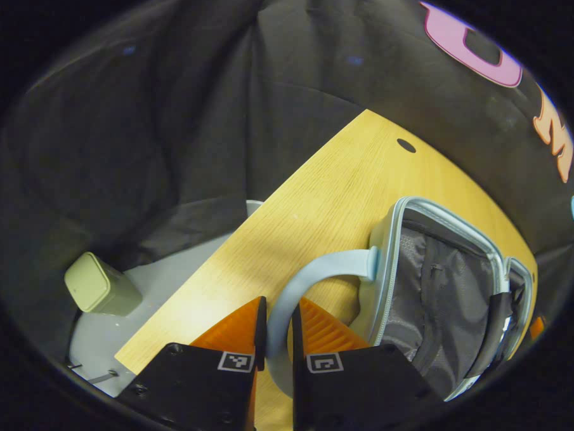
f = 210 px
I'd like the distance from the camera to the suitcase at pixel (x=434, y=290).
163 mm
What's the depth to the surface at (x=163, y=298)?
635 mm
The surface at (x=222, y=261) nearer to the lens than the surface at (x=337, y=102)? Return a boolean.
true
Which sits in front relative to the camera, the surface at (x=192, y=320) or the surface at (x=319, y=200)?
the surface at (x=192, y=320)
